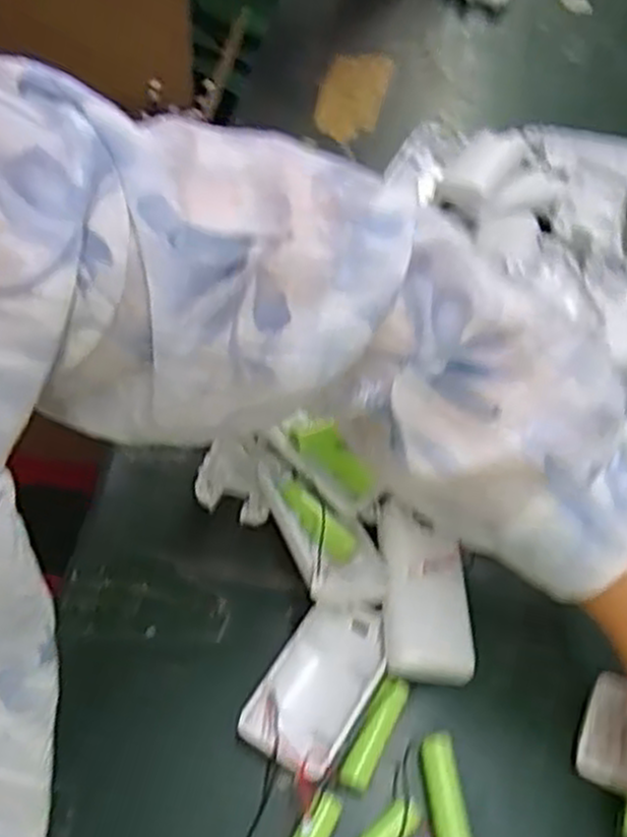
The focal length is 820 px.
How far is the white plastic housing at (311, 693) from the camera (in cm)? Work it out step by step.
Opposite edges: (373, 610), (282, 767)
Physical size ≈ 8.6 cm
Size in pixels = √((373 − 282)² + (767 − 610)²) = 181 px
Depth = focal length × physical size ÷ size in pixels = 820 × 8.6 ÷ 181 = 39.0 cm
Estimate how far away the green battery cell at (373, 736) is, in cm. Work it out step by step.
Opposite edges: (399, 679), (349, 790)
Physical size ≈ 5.6 cm
Size in pixels = √((399 − 349)² + (790 − 679)²) = 122 px
Depth = focal length × physical size ÷ size in pixels = 820 × 5.6 ÷ 122 = 37.6 cm
